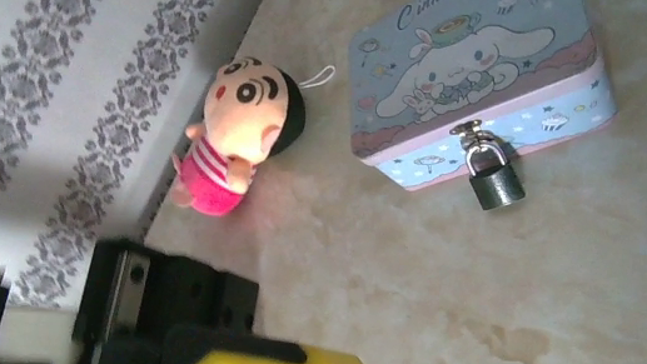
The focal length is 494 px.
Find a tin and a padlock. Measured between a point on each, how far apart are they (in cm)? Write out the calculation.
Tin: at (472, 64), depth ≈ 33.5 cm
Padlock: at (493, 184), depth ≈ 35.3 cm
Gap across the image ≈ 8.3 cm
Depth gap = 35.3 - 33.5 = 1.8 cm
Straight-line distance = √(gap across the image² + depth gap²) = √(8.3² + 1.8²) = 8.5 cm
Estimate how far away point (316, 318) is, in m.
0.449
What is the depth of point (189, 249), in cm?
61.3
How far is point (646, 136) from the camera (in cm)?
32.0
